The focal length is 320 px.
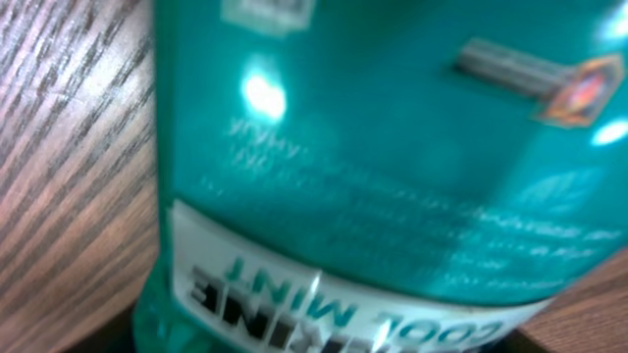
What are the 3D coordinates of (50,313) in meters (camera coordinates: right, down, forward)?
(-0.096, 0.051, 0.116)

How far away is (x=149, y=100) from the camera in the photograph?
6.5cm

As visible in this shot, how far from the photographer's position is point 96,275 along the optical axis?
101 millimetres

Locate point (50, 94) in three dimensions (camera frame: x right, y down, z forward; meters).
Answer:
(-0.054, -0.017, 0.066)

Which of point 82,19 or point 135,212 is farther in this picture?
point 135,212

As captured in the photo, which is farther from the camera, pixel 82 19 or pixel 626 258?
pixel 626 258

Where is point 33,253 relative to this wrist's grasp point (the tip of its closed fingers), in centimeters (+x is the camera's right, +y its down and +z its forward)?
(-8.4, -1.1, 0.2)

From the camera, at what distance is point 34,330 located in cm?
12.5

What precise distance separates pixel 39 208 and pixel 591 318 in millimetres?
170

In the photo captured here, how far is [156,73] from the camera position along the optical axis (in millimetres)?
61

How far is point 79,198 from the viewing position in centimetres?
8.2

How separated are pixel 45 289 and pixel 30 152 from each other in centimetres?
6.0

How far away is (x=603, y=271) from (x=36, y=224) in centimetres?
16.1

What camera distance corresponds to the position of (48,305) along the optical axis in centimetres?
11.3

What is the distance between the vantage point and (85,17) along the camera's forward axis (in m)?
0.057

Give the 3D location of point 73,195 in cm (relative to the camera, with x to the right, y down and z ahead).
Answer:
(-6.2, 0.5, 8.2)

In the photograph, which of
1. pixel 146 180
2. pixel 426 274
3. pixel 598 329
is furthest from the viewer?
pixel 598 329

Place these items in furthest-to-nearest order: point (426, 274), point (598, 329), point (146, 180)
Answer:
point (598, 329) → point (146, 180) → point (426, 274)

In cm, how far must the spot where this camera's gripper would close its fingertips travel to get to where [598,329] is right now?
9.9

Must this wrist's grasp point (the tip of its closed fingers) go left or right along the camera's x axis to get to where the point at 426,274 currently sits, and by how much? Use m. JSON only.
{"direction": "right", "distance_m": 0.020}

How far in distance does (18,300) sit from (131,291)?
45 millimetres

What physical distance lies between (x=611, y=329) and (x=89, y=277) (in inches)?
6.84

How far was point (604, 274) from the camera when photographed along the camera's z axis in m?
0.090

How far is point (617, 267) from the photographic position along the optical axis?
0.089 m

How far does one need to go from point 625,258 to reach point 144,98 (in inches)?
5.06
